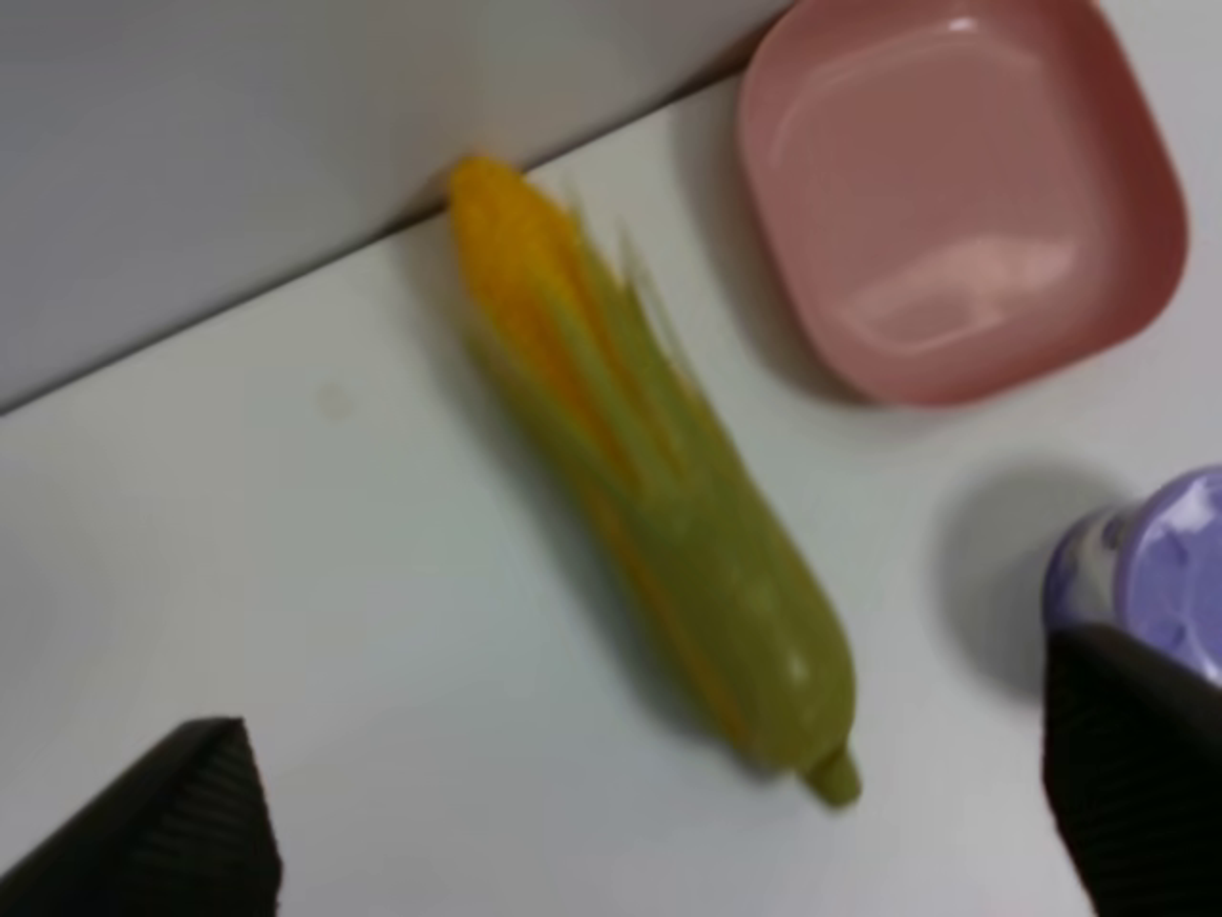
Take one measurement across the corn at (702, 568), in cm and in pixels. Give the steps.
Actual size ≈ 20.5 cm
Opposite edges: (475, 160), (832, 802)
Size in the image = √((832 - 475)² + (802 - 160)²) = 735 px
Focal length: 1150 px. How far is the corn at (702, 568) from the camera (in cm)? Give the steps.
Depth = focal length · actual size / size in the image = 1150 · 20.5 / 735 = 32.1 cm
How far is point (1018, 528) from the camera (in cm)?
35.9
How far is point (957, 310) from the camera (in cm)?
36.9
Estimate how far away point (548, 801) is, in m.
0.308
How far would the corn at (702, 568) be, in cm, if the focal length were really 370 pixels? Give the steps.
Depth = focal length · actual size / size in the image = 370 · 20.5 / 735 = 10.3 cm
